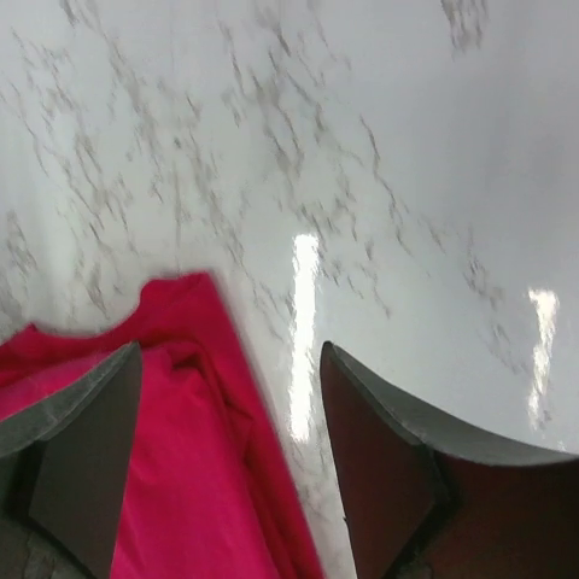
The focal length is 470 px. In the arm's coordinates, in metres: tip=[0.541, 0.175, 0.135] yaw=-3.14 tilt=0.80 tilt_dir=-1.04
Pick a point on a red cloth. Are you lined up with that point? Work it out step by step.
Red cloth: pixel (210, 509)
Spot straight below the gripper: (334, 290)
Gap right in the image ≈ -0.068 m
Gap up in the image ≈ -0.142 m
Image right, in the arm's axes = (cos(yaw), sin(yaw)) = (cos(-3.14), sin(-3.14)) = (-1.000, -0.002)
Image up, in the arm's axes = (-sin(yaw), cos(yaw)) = (0.002, -1.000)
Move = gap right * image right + gap up * image up = -0.068 * (-1.000, -0.002) + (-0.142) * (0.002, -1.000) = (0.068, 0.142) m
New position = tip + move = (0.541, 0.175) + (0.068, 0.142) = (0.609, 0.317) m
Length of the move = sqrt(0.068^2 + 0.142^2) = 0.157 m
Lined up (within 0.02 m)? 0.157 >= 0.02, so no
